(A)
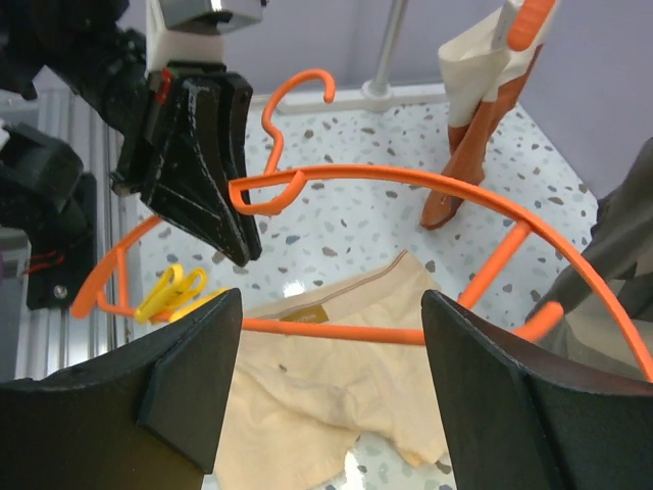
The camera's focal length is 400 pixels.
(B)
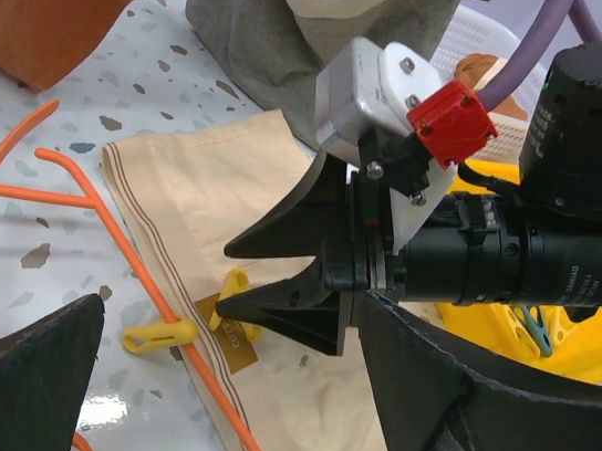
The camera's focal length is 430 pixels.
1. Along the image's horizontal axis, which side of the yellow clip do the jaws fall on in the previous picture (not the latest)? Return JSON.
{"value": "right"}
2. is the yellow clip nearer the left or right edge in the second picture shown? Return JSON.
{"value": "left"}
